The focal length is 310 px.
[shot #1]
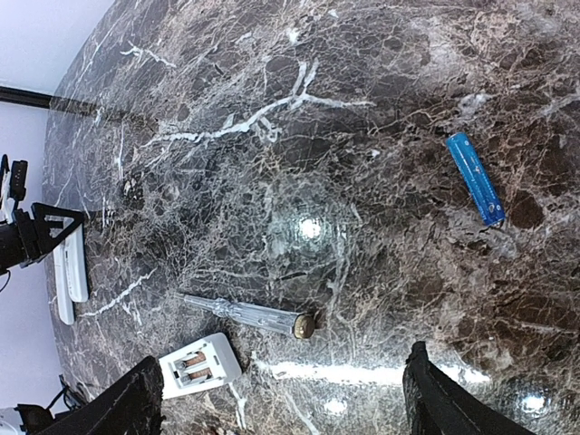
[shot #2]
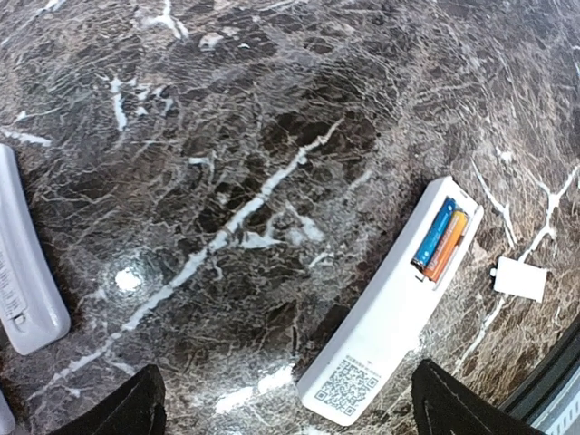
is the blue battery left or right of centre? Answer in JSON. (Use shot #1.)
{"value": "right"}
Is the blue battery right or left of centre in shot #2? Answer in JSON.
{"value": "right"}
